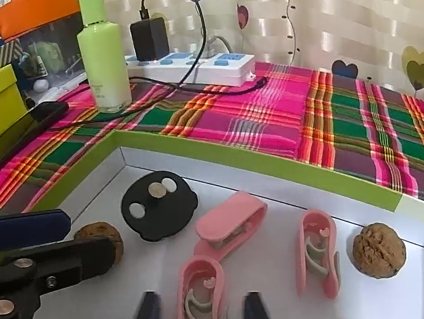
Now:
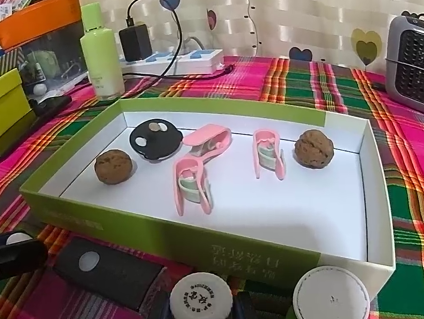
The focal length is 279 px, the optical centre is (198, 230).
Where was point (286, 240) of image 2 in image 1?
out of view
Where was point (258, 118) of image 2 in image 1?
[306, 186]
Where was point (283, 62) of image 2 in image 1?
[325, 78]
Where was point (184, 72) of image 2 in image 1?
[206, 81]
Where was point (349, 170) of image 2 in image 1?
[413, 277]
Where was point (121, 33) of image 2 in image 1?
[133, 26]
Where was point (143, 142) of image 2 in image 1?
[141, 212]
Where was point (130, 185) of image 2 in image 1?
[120, 276]
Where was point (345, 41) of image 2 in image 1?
[395, 59]
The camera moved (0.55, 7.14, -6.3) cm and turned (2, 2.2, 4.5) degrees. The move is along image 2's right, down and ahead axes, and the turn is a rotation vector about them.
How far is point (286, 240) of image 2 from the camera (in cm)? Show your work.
Same point in image 1: out of view, so can't triangulate
Estimated depth: about 16.1 cm
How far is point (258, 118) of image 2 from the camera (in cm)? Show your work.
Same point in image 1: (306, 186)
Lens distortion: too large to triangulate
Estimated depth: about 22.3 cm
